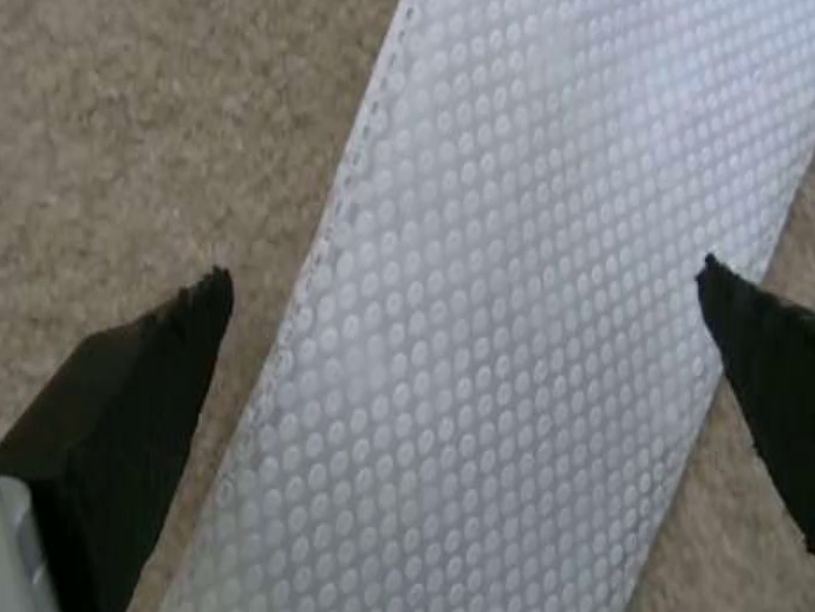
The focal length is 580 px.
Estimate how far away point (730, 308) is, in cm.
11.5
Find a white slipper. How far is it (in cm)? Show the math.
Location: (565, 256)
Endpoints: (321, 226), (717, 381)
Size in pixels = √((717 - 321)² + (381 - 226)²) = 425 px
Real size ≈ 10.4 cm
Depth = focal length · real size / size in pixels = 580 · 10.4 / 425 = 14.2 cm
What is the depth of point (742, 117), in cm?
15.2
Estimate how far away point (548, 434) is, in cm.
13.6
